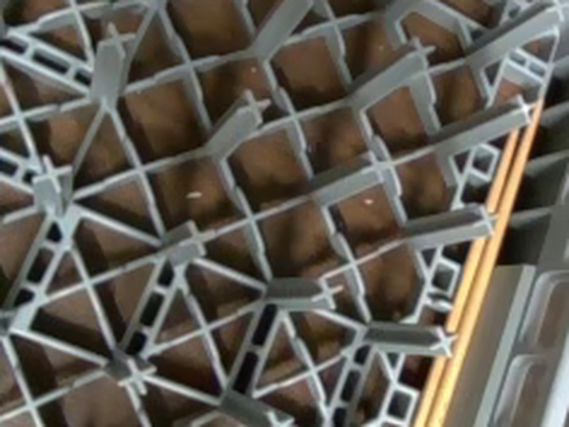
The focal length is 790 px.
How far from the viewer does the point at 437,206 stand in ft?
1.334

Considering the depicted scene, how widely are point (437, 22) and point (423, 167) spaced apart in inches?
3.15

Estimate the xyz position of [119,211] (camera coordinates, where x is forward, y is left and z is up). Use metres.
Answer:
(0.365, 0.072, 0.001)

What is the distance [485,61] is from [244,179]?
14.4 centimetres

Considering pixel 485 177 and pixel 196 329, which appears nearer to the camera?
pixel 196 329

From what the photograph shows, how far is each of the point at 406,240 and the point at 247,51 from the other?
120 mm

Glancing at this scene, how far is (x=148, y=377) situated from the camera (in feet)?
1.154

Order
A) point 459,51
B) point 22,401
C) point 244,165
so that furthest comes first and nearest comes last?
point 459,51, point 244,165, point 22,401

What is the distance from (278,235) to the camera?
1.249ft

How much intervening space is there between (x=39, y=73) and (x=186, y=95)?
0.211 ft

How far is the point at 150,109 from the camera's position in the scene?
1.234ft

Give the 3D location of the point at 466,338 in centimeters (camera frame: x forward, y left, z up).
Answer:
(37.8, -9.0, -6.2)

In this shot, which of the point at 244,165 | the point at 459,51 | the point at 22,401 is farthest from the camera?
the point at 459,51

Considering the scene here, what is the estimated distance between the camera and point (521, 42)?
39.1 centimetres

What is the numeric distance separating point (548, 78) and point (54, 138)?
0.255 m

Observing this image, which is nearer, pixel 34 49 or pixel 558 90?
pixel 34 49

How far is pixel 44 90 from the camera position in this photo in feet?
1.193

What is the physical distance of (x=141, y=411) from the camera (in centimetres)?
35.4

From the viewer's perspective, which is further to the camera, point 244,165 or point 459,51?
point 459,51

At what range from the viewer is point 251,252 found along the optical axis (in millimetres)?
374

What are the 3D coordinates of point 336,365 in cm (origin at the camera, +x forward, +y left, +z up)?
(37.6, -2.6, -7.3)

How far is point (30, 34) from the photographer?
0.359 meters
